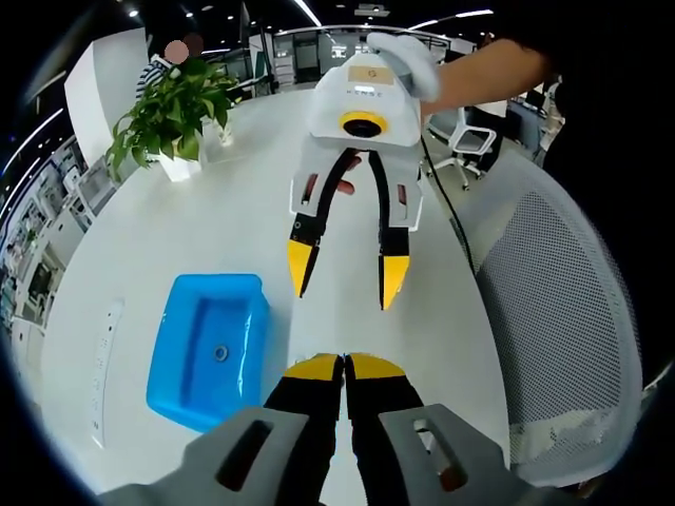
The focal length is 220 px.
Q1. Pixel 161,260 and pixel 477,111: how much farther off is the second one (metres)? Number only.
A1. 0.923

